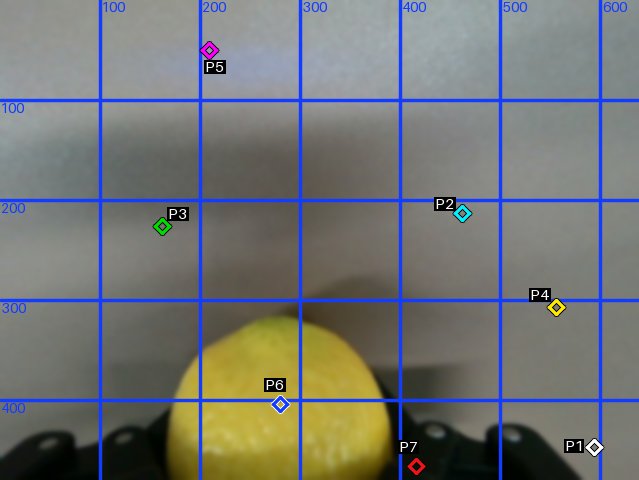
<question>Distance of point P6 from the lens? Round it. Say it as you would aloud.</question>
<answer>Nine centimetres</answer>
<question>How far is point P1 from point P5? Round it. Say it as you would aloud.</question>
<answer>Twenty centimetres</answer>
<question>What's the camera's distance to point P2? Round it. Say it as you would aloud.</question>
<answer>Twelve centimetres</answer>
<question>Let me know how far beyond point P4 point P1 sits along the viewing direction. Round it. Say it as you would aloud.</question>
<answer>Two centimetres</answer>
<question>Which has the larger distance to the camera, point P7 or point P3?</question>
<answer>Point P3</answer>
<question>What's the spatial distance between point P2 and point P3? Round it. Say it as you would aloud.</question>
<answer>Nine centimetres</answer>
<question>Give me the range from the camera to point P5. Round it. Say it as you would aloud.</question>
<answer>Eleven centimetres</answer>
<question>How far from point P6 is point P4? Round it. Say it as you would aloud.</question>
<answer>Ten centimetres</answer>
